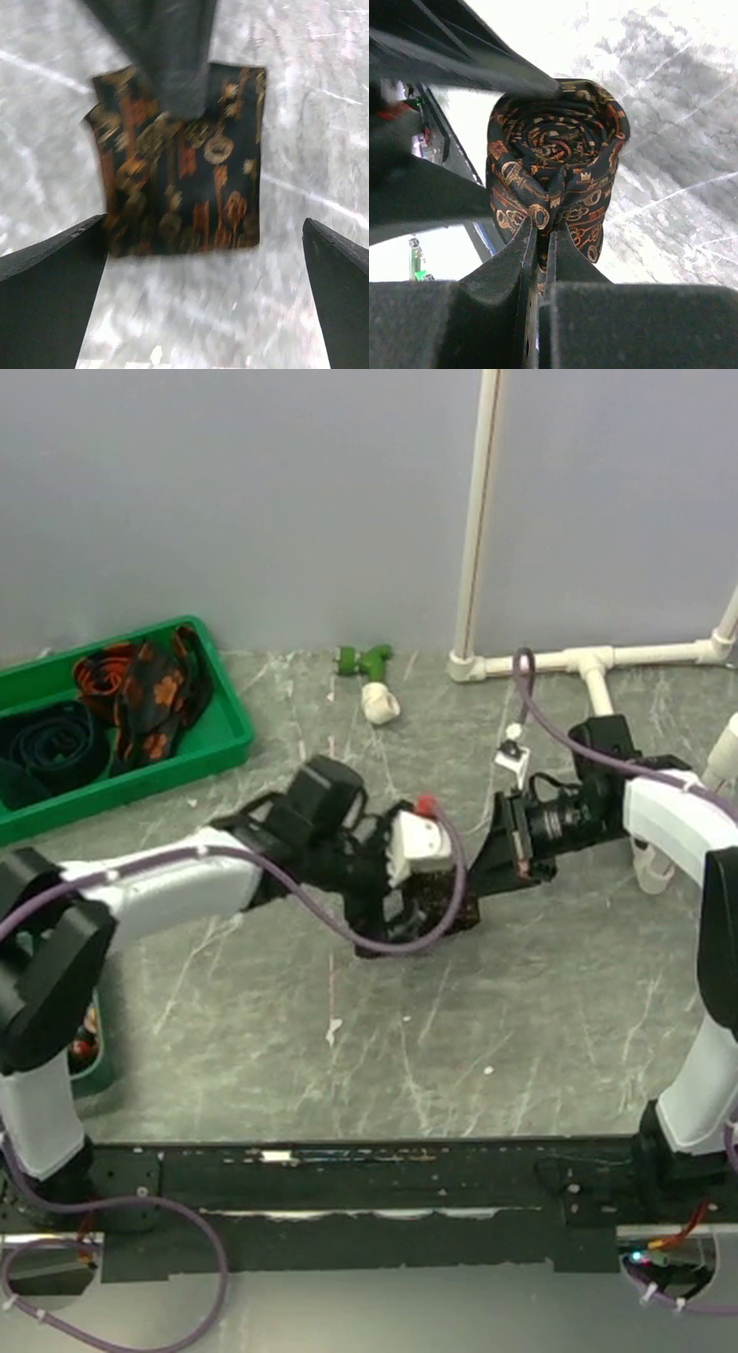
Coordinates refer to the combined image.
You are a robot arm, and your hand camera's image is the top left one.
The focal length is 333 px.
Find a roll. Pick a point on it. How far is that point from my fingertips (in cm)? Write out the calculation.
Where the fingertips would meet: at (206, 225), depth ~ 14.9 cm
Roll: at (187, 177), depth ~ 11.8 cm
Forward = object depth - fingertip depth = 11.8 - 14.9 = -3.1 cm
Right of the fingertips ~ -0.5 cm
Down from the fingertips ~ -2.1 cm
Distance = sqrt(forward**2 + right**2 + down**2) = sqrt((-3.1)**2 + (-0.5)**2 + (-2.1)**2) = 3.8 cm
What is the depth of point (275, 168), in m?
0.235
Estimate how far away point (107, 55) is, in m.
0.242
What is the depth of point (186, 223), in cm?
12.2
